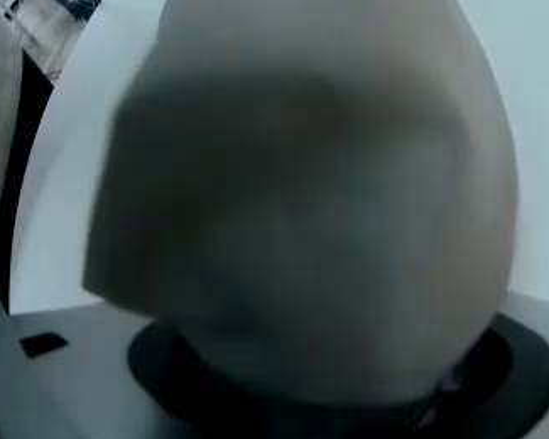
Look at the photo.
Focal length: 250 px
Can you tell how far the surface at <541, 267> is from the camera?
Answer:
The z-distance from the camera to the surface at <541, 267> is 10.6 centimetres.
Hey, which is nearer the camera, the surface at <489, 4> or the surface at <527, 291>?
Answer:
Looking at the surface at <489, 4> and the surface at <527, 291>, the camera sits closer to the surface at <527, 291>.
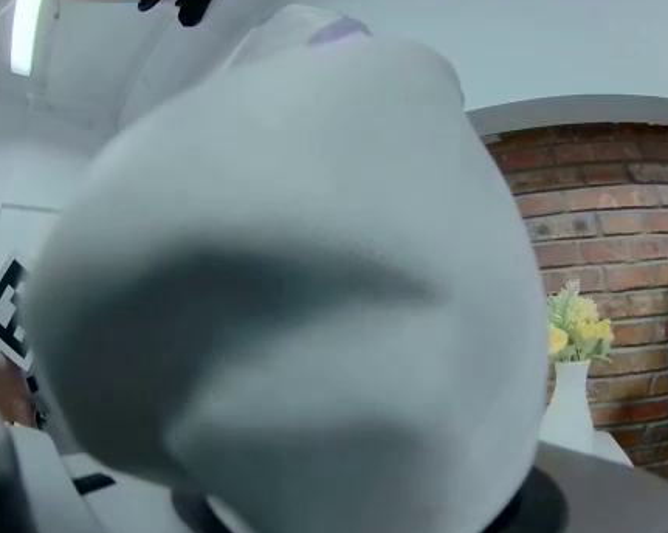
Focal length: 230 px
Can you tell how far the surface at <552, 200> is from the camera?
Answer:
The z-distance from the camera to the surface at <552, 200> is 38.9 centimetres.
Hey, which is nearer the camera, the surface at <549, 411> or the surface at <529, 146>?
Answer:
Looking at the surface at <549, 411> and the surface at <529, 146>, the camera sits closer to the surface at <549, 411>.
